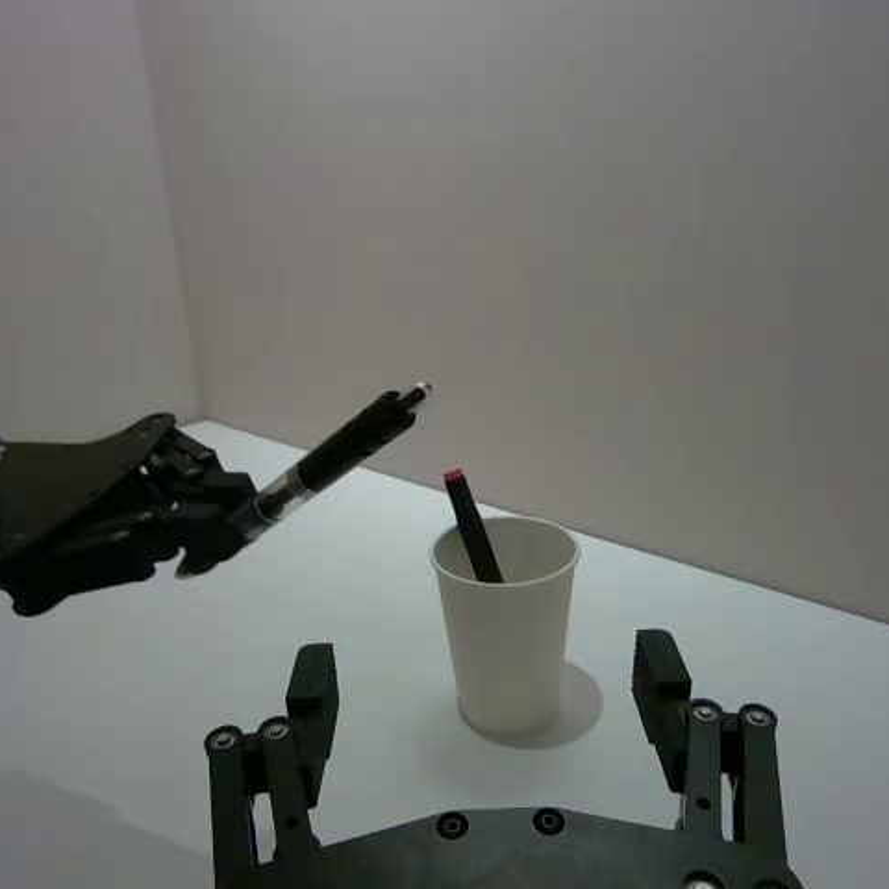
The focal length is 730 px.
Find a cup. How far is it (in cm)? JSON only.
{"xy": [504, 628], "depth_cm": 40.3}
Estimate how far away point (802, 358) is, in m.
0.518
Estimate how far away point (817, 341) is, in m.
0.509
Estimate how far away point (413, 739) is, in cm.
45.4
